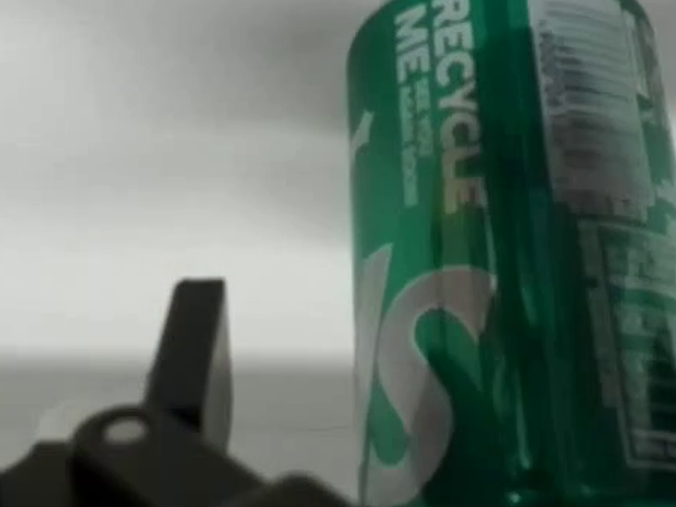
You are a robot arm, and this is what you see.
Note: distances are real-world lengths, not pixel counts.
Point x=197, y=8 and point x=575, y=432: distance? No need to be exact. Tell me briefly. 10 centimetres
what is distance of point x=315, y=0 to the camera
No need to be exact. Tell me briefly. Its depth is about 20 centimetres.
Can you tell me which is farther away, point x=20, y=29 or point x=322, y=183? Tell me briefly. That's point x=322, y=183.
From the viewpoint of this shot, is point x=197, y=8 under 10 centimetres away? nope
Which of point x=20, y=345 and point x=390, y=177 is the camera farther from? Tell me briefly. Farther: point x=20, y=345
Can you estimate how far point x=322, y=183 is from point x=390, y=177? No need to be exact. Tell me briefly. Somewhere around 8 centimetres.
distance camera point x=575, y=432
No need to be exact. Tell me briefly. The camera is 16 centimetres from point x=575, y=432.
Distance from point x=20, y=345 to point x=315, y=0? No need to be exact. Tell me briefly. Close to 20 centimetres.
